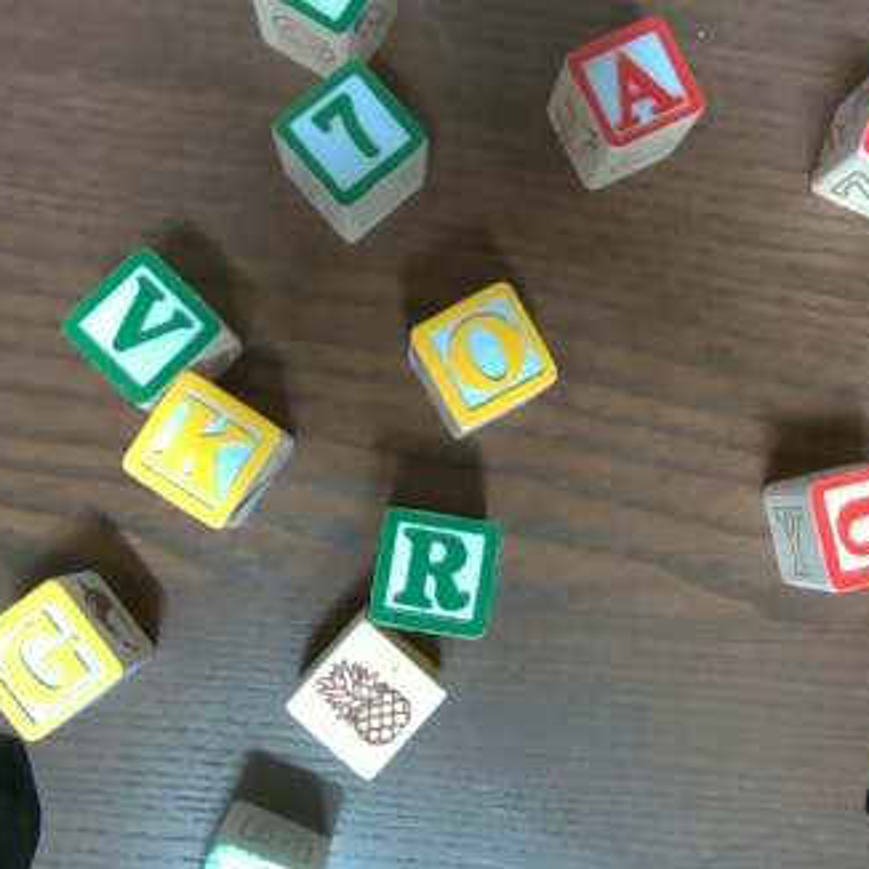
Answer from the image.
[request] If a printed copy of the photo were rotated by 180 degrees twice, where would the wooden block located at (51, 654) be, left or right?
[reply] Left
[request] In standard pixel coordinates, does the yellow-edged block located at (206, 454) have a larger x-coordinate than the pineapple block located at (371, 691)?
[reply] No
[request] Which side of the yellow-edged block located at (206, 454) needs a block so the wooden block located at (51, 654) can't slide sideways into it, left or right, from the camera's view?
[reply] Left
